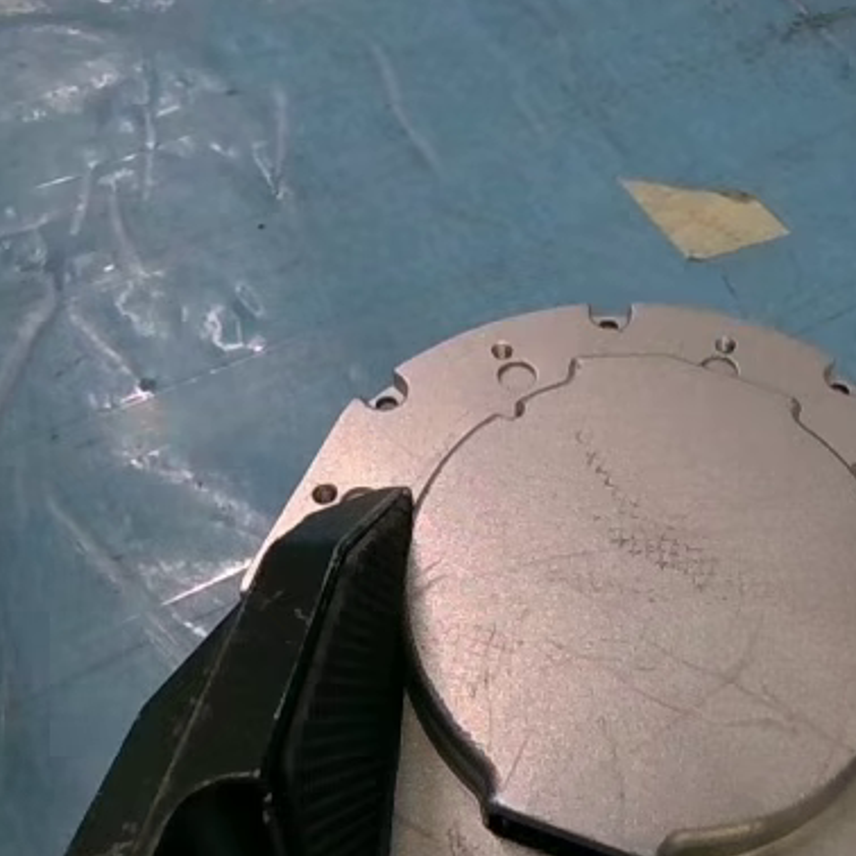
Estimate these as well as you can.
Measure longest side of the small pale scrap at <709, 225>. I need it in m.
~0.029 m.
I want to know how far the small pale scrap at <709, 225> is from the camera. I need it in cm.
~18.9 cm.
